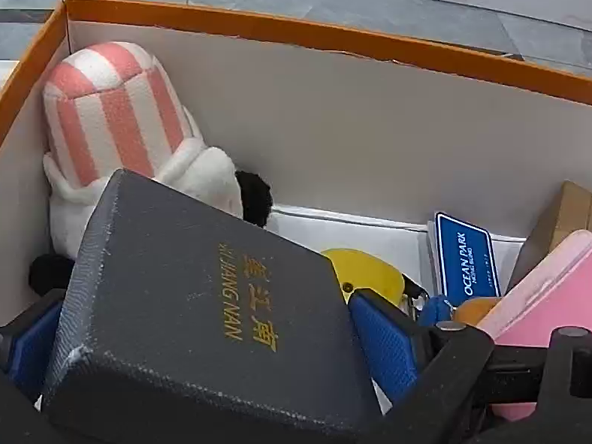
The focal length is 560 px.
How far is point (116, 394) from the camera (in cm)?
9.1
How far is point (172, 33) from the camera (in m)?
0.22
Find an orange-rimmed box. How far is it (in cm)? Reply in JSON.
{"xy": [364, 131], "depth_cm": 23.8}
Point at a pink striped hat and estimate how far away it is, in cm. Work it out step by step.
Position in the image: (114, 110)
Endpoints: (48, 124), (179, 102)
Size in pixels = √((179 − 48)² + (124 − 102)²) = 133 px
True size ≈ 4.9 cm
Distance from the camera = focal length × true size / size in pixels = 560 × 4.9 / 133 = 20.6 cm
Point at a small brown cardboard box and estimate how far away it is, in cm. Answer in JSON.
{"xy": [578, 209], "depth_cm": 22.4}
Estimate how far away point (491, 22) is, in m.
1.23
